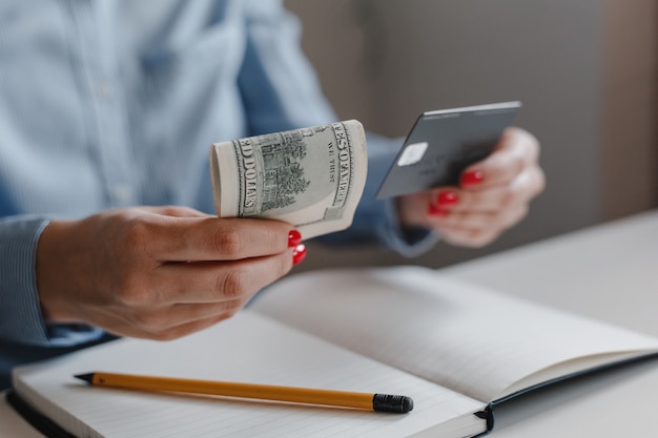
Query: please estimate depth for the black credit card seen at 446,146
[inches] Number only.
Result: 24.0
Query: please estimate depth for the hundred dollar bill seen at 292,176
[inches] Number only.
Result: 20.3
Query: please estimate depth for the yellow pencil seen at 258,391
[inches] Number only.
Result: 21.0
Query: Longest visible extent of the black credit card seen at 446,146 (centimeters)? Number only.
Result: 8.3
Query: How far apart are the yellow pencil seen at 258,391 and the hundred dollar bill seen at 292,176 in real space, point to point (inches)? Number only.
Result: 3.8
